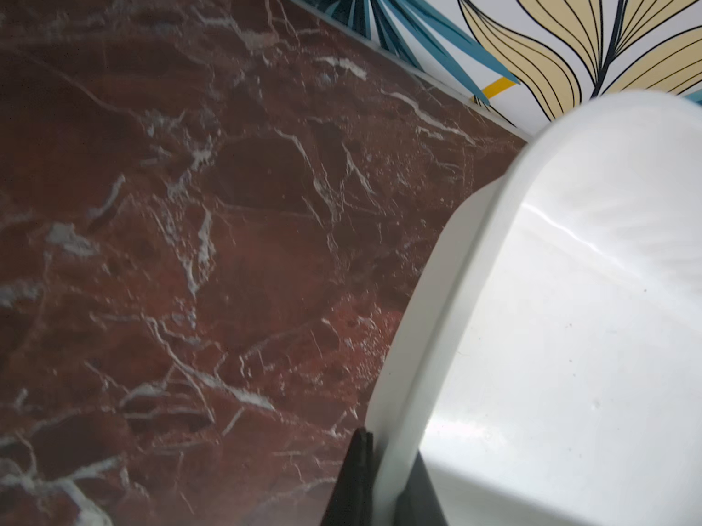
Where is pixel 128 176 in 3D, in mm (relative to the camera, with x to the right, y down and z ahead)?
(-172, -64, 262)

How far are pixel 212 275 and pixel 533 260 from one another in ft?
0.77

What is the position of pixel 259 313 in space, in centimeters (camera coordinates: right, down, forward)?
(-7.4, 4.0, 26.8)

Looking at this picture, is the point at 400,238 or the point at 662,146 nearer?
the point at 662,146

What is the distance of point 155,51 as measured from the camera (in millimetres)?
287

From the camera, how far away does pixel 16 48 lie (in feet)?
0.85

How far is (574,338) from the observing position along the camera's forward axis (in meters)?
0.14

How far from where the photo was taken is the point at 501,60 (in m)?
0.36

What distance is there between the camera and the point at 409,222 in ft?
1.08

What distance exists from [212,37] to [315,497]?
1.284ft

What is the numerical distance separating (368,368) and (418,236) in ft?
0.45

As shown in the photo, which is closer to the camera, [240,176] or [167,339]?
[167,339]

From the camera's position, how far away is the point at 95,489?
21.9cm

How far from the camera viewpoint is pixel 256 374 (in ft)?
0.85

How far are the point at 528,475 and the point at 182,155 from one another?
31.9 centimetres

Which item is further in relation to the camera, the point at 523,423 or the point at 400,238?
the point at 400,238

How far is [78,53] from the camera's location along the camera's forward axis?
27.0 centimetres

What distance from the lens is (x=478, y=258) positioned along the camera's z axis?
68mm

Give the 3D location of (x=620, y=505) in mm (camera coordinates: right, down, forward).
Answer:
(143, 121, 150)

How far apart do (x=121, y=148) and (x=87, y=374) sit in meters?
0.16

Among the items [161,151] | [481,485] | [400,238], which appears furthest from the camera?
[400,238]

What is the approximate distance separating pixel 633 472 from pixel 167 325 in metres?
0.31

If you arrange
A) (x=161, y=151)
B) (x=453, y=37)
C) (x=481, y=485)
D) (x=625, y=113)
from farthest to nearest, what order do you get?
1. (x=453, y=37)
2. (x=161, y=151)
3. (x=481, y=485)
4. (x=625, y=113)
